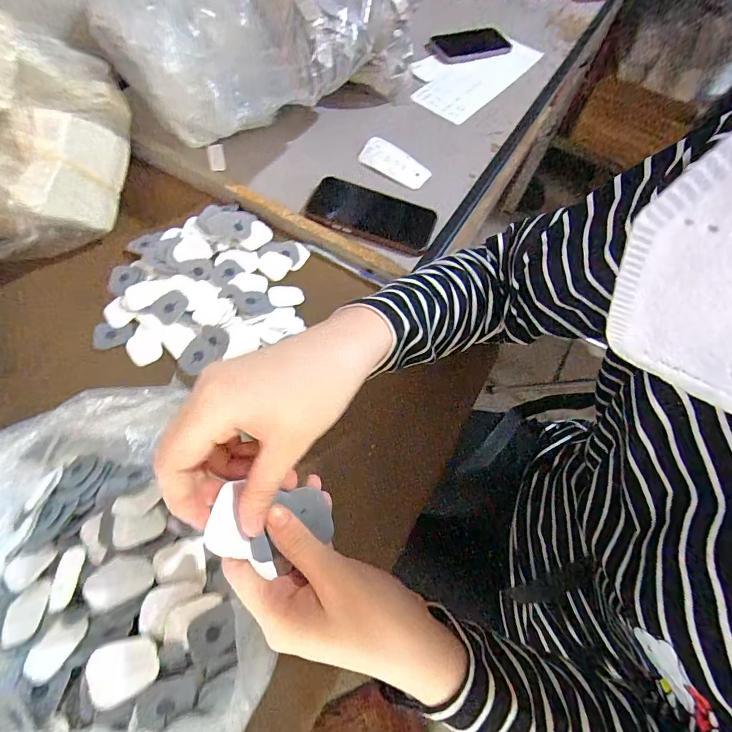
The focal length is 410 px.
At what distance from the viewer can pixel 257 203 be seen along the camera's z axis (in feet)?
1.720

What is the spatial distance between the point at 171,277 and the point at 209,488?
1.082ft

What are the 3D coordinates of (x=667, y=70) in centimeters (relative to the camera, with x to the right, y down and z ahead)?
(95.8, -93.7, 129.3)

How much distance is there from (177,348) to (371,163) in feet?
1.216

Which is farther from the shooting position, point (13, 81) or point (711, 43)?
point (711, 43)

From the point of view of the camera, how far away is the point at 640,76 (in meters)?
1.305

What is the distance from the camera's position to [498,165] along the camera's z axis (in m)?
0.632

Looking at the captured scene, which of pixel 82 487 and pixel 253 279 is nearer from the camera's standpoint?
pixel 82 487

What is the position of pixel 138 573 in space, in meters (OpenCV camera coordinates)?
(-0.160, 0.146, 0.286)

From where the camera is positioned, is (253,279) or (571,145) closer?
(253,279)

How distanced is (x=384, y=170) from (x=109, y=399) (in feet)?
1.496

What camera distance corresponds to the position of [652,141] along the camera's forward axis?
1.397m

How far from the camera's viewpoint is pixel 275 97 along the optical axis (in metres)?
0.456

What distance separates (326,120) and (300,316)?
0.342 meters

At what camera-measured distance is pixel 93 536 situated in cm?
30.1

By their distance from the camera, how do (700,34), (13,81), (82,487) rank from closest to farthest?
(82,487), (13,81), (700,34)

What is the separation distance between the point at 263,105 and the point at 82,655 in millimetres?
519

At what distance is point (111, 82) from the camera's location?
499mm

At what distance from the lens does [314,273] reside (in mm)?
498

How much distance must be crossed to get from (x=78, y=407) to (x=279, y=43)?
444 millimetres

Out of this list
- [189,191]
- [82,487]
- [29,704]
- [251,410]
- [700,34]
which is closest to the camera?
[251,410]

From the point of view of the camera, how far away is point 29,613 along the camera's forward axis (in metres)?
0.283

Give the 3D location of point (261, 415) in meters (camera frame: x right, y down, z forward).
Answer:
(-0.054, 0.025, 0.212)
